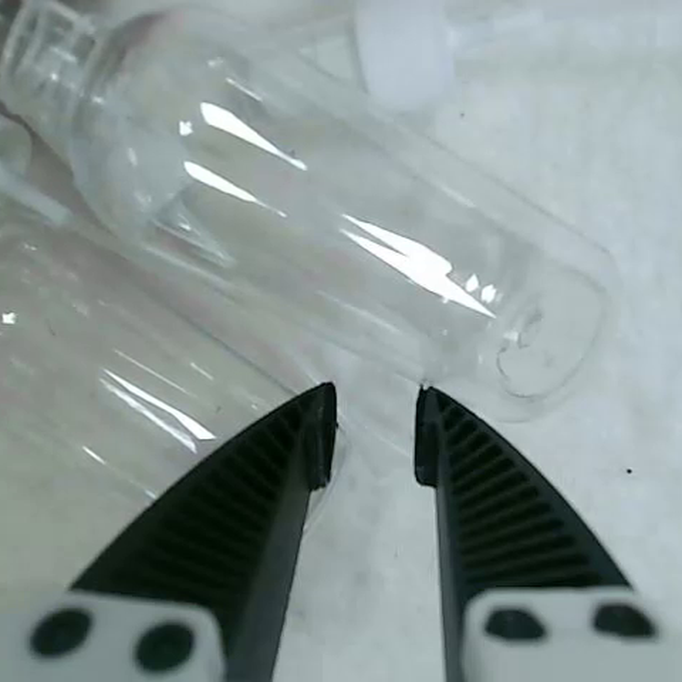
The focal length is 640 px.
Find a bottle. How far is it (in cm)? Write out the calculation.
Position in the image: (230, 164)
Edge pixels: (220, 289), (345, 94)
Size in the image = sqrt((345 - 220)^2 + (289 - 94)^2) = 232 px
Real size ≈ 5.6 cm
Depth = focal length * real size / size in the image = 640 * 5.6 / 232 = 15.4 cm
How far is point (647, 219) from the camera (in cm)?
15.5
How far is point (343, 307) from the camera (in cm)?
16.2
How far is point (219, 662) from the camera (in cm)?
6.8
